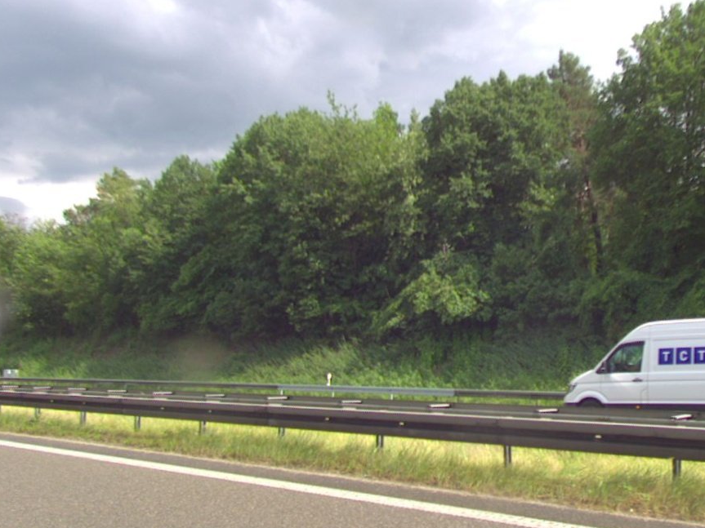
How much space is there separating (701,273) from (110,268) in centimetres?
4710

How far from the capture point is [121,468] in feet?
36.3

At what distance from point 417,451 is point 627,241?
3355 cm

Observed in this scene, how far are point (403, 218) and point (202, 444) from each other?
3600 centimetres

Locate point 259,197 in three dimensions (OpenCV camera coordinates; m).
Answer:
(-6.24, -4.36, 56.73)

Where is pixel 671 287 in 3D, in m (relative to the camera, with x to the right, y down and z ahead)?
(14.81, 1.03, 36.77)

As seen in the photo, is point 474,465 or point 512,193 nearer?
point 474,465

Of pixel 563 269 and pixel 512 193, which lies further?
pixel 512 193

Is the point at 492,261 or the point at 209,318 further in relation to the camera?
the point at 209,318

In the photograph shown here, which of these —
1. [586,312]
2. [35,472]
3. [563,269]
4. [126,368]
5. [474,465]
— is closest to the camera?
[474,465]

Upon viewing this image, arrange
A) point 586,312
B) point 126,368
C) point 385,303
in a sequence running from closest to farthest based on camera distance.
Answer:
point 586,312
point 385,303
point 126,368

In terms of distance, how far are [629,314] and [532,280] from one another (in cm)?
530

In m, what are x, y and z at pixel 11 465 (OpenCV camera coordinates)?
(-4.88, 2.83, 11.91)

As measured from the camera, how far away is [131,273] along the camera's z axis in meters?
67.4

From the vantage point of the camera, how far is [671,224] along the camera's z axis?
37082mm

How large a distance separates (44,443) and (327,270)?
36.7m

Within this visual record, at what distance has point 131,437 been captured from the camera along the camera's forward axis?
553 inches

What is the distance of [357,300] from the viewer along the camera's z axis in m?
51.0

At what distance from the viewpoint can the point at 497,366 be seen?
38885 millimetres

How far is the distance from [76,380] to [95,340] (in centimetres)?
657

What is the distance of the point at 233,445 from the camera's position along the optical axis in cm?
1204

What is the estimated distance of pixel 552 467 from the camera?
358 inches

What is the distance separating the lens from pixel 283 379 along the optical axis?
164 ft
